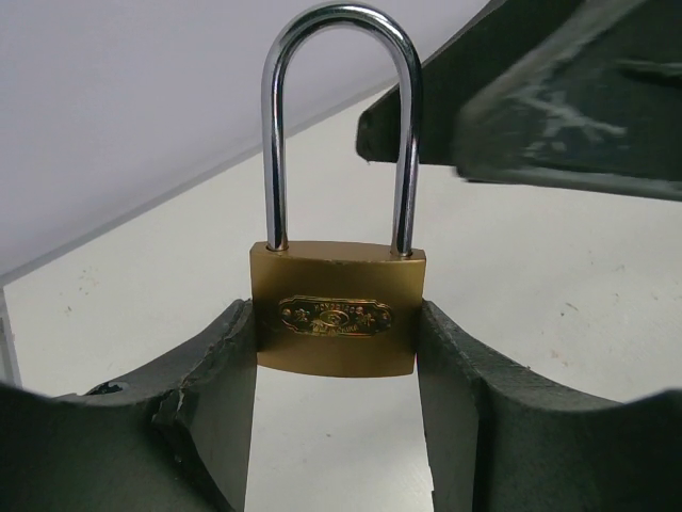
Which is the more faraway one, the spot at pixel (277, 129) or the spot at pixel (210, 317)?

The spot at pixel (210, 317), it's more distant.

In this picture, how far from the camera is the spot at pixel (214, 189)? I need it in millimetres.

Roughly 653 mm from the viewpoint.

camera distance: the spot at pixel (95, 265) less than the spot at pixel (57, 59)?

nope

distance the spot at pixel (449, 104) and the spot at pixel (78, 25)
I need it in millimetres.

Close to 508 mm.

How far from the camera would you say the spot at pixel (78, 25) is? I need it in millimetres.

Estimated at 457 mm.

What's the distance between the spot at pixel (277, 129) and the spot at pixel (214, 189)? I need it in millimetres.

I'd say 564 mm.

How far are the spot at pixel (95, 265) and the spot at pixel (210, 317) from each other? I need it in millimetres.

It comes to 209 mm.

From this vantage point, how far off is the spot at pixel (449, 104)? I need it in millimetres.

129 mm from the camera.

